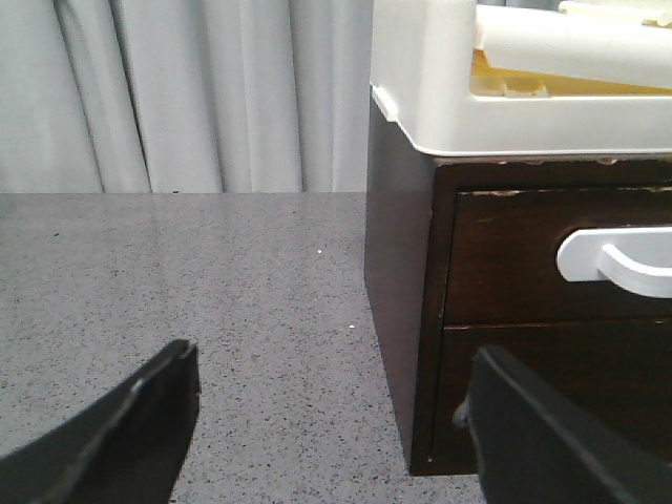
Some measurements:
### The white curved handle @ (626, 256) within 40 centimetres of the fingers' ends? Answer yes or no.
yes

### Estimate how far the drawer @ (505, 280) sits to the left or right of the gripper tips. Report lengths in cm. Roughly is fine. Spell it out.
nine centimetres right

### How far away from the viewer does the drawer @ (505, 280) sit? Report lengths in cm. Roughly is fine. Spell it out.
twenty-seven centimetres

